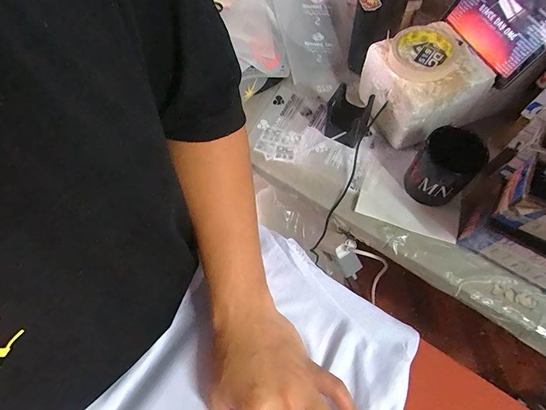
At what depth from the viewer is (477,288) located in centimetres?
46.6

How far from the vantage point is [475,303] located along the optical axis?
1.539 feet

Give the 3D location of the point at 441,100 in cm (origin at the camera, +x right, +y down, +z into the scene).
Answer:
(24.4, -15.2, 48.2)

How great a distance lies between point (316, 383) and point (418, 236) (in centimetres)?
30.4

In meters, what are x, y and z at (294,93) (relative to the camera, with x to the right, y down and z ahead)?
(0.040, -0.211, 0.629)

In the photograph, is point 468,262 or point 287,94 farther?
point 287,94

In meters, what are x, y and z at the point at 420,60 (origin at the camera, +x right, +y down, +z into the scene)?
(0.228, -0.223, 0.513)

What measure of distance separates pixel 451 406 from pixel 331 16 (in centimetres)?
65.2

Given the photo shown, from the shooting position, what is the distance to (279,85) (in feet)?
2.098

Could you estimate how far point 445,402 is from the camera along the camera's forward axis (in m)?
0.305

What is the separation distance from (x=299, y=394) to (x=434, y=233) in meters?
0.342

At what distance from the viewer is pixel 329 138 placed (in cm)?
58.6

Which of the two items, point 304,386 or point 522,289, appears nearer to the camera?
point 304,386

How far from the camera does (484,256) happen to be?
1.578 ft

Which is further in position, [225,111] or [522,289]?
[522,289]

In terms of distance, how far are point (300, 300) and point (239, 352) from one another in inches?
3.46

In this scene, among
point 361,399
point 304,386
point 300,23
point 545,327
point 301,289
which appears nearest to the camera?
point 304,386

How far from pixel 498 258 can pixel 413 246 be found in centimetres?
11.1

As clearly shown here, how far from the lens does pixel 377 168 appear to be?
0.555 metres

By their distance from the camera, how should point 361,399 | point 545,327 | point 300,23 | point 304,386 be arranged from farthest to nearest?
point 300,23, point 545,327, point 361,399, point 304,386

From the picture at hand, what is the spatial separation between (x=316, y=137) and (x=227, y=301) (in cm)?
37.8

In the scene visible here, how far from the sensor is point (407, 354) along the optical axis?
31.1cm

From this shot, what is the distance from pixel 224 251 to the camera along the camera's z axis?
30.1 centimetres
